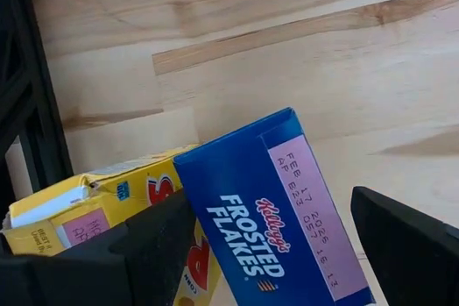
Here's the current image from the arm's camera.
From the tips of the fingers, how far is it to the blue box located at (273,209)? (Unit: cm) Answer: approx 1.3cm
